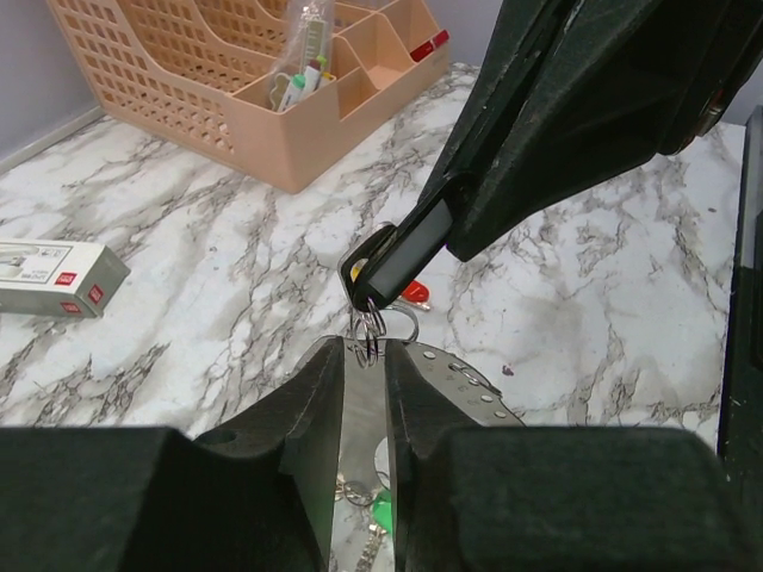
Should the camera pan right to bring the white rectangular cardboard box at 49,277 to the centre of the shot?
no
Is the part of the peach desk organiser at 197,86 lost if only the left half of the frame is kept?
no
